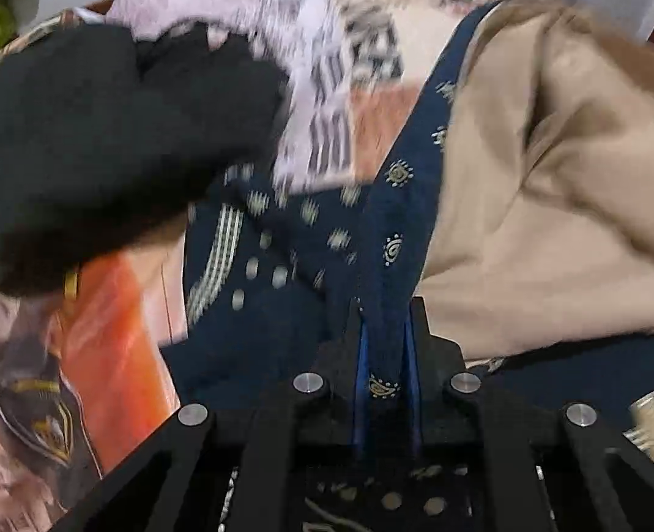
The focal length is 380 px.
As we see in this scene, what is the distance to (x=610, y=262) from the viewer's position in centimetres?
11.9

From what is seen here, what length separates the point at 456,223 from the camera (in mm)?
134

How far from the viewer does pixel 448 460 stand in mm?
65

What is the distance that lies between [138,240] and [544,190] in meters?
0.268

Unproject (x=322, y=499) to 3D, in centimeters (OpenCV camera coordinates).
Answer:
(-0.7, 10.7, 14.9)

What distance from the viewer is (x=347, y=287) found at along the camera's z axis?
0.169 metres

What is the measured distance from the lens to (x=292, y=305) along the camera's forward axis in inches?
7.37

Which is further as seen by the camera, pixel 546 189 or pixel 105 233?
pixel 105 233

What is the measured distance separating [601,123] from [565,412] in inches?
5.52

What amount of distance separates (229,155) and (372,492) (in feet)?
0.646

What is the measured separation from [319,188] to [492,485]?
172mm

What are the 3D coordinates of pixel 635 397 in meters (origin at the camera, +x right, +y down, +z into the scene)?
(0.123, 0.061, 0.110)

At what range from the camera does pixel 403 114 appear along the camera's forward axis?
24.2cm

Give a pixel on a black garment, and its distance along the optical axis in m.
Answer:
(111, 151), 0.201 m

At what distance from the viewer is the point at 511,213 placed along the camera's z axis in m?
0.138

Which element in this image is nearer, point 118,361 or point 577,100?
point 577,100

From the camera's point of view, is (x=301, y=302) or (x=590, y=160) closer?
(x=590, y=160)

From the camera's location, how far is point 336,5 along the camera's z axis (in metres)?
0.291
